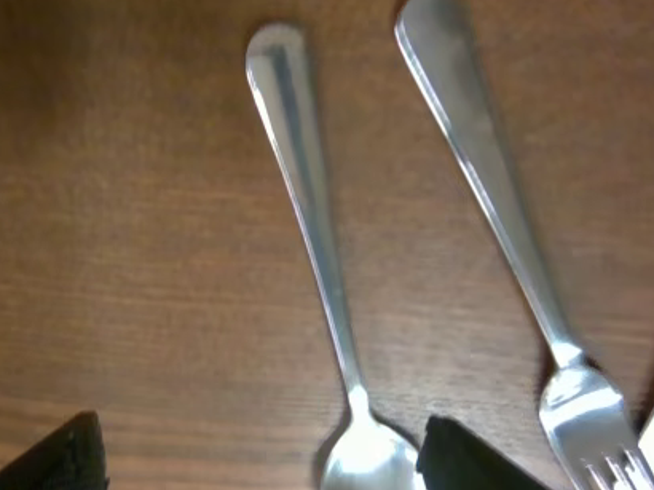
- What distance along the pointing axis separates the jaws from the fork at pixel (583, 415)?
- It's 0.064 m.
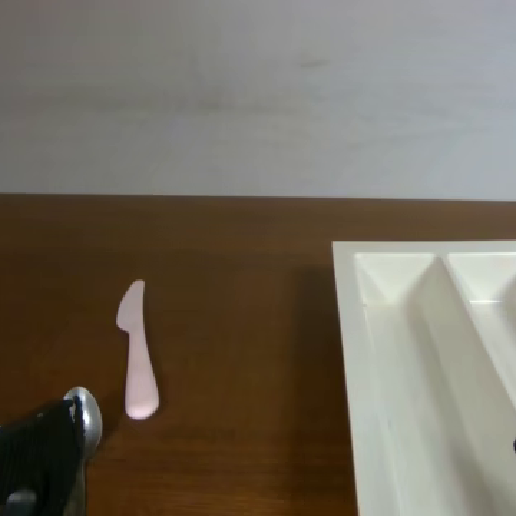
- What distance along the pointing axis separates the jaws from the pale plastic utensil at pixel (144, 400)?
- It's 0.164 m.
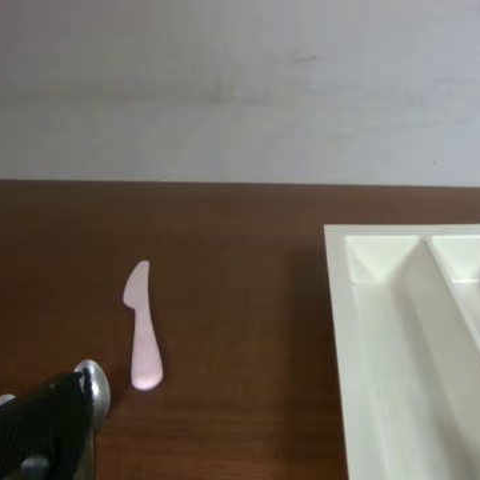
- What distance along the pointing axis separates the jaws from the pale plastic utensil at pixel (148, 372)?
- It's 0.164 m.
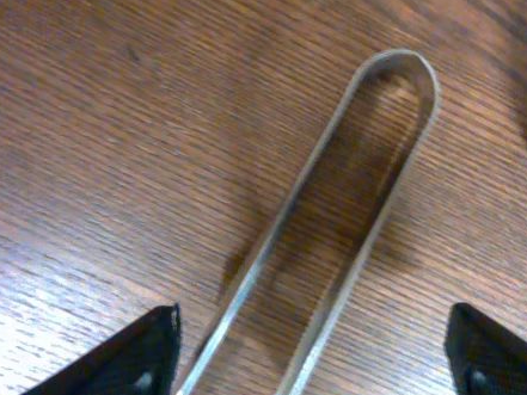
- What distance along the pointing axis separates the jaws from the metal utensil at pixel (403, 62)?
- It's 0.045 m.
